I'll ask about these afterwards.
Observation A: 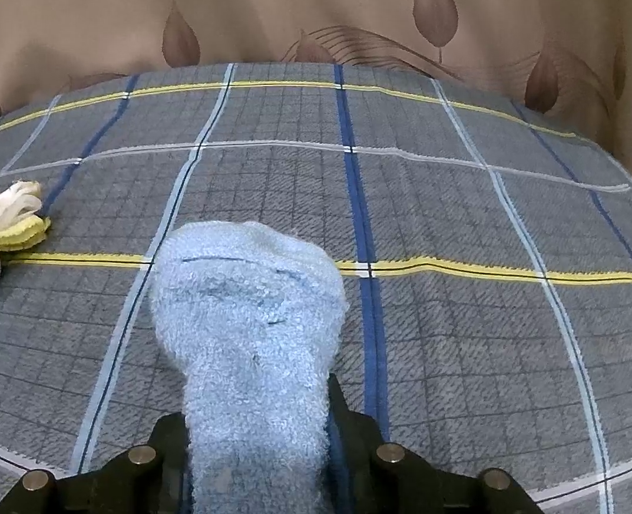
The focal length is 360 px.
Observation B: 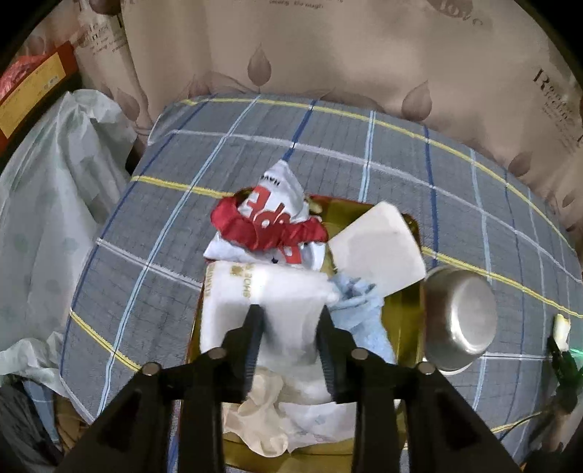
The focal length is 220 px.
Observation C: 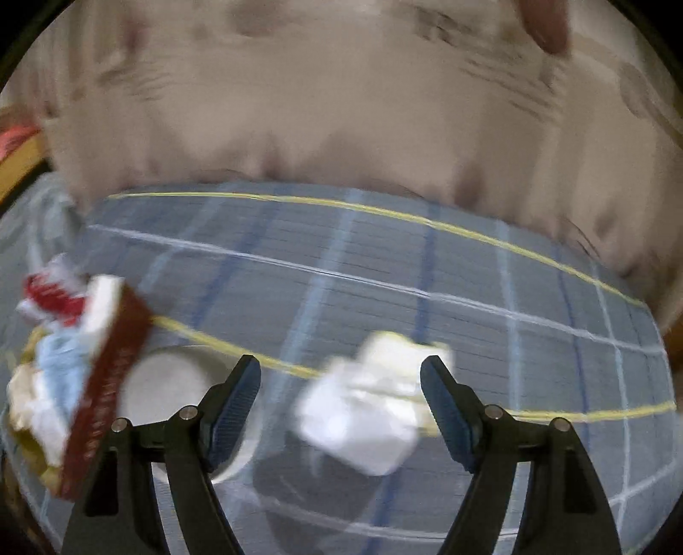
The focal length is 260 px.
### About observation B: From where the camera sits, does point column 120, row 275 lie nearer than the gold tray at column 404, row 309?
nope

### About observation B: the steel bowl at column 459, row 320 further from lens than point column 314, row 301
yep

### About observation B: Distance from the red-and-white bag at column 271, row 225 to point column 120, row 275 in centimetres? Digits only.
19.7

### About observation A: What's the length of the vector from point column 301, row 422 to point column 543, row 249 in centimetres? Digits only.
17.8

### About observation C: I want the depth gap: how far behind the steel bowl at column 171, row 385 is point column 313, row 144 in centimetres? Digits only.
16.8

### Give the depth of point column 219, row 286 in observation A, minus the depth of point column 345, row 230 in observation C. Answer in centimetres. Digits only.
-19.7

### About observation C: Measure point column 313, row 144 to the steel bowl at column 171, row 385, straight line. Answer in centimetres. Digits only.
31.9

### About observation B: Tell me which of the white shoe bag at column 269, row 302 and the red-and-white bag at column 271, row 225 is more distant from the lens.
red-and-white bag

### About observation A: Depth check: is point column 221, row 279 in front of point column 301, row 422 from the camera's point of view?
nope

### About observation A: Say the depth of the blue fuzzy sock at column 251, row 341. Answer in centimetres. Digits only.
9.9

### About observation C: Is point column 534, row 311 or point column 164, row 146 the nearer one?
point column 534, row 311

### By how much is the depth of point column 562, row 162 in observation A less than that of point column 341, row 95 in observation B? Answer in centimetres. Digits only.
4.3

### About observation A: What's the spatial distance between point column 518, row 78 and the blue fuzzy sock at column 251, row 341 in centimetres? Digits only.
43.0

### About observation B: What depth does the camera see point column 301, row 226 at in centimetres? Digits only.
19.3

